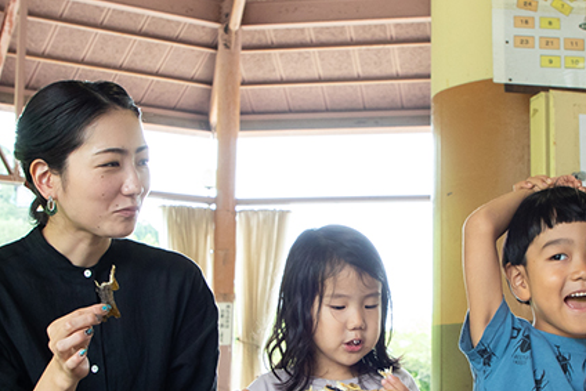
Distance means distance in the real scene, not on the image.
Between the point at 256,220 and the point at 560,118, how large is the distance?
28.7 ft

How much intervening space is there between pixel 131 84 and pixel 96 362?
28.0 feet

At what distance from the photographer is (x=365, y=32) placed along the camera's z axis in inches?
392

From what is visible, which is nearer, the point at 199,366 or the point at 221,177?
the point at 199,366

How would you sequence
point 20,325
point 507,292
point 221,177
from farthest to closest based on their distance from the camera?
point 221,177 > point 507,292 > point 20,325

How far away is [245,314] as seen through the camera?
11819 millimetres

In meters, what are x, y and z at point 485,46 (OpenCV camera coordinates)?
(0.71, -0.55, 3.54)

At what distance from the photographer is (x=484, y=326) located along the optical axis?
2.52m

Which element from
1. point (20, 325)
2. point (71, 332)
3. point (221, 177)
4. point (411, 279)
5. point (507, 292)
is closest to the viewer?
point (71, 332)

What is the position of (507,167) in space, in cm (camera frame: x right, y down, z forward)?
(77, -10, 343)

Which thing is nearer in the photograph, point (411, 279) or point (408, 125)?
point (408, 125)

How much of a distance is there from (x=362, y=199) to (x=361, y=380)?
321 inches

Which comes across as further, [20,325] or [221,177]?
[221,177]

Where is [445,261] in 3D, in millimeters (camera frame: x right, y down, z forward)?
(574, 248, 3597)

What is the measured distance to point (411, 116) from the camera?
1033cm

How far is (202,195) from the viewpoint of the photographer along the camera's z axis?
446 inches

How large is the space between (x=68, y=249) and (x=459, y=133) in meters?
1.64

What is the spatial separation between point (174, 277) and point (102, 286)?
0.26 m

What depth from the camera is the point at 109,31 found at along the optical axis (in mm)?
10239

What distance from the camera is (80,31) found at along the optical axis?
10229mm

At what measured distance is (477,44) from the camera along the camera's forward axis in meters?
3.56

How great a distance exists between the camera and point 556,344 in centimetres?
244

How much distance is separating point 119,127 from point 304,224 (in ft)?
31.6
